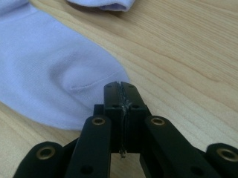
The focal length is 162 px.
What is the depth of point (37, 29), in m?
0.137
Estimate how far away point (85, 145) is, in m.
0.057
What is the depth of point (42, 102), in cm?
11.2
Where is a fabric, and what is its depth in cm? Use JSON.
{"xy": [20, 62], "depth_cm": 12.4}
